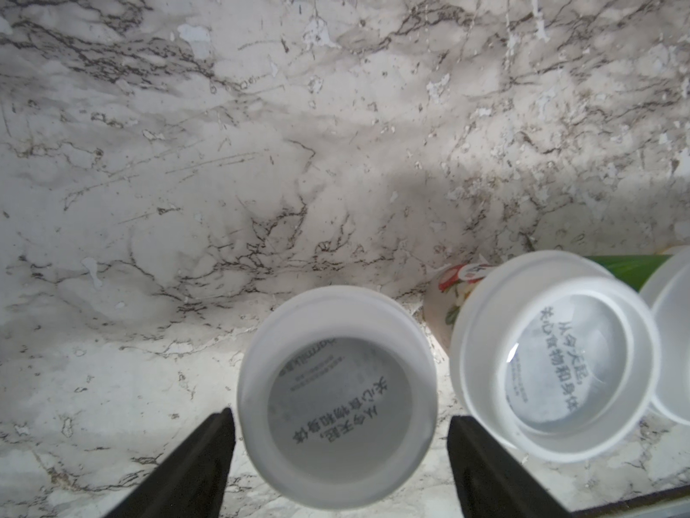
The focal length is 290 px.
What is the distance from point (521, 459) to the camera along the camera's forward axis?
19.3 centimetres

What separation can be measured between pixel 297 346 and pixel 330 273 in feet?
0.263

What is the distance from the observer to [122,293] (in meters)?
0.152

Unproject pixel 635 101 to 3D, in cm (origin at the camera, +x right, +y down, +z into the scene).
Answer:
(16.7, -8.5, 17.1)

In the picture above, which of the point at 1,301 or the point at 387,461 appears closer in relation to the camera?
the point at 387,461

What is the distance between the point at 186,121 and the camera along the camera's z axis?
146 millimetres

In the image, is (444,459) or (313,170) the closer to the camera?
(313,170)

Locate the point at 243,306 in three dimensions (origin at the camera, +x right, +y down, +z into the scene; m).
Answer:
(-0.057, 0.025, 0.160)

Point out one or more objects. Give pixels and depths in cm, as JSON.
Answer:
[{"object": "marble worktop", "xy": [146, 178], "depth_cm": 14.7}]

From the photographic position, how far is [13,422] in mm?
154

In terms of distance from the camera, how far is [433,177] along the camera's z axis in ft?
0.535

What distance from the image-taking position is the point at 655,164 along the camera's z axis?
0.177 metres

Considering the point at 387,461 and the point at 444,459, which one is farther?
the point at 444,459

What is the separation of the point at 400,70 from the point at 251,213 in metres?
0.106

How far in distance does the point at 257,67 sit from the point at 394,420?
0.525ft

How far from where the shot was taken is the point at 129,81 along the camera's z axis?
5.53 inches

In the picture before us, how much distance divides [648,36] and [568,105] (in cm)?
5.7

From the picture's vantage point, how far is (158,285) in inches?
6.05
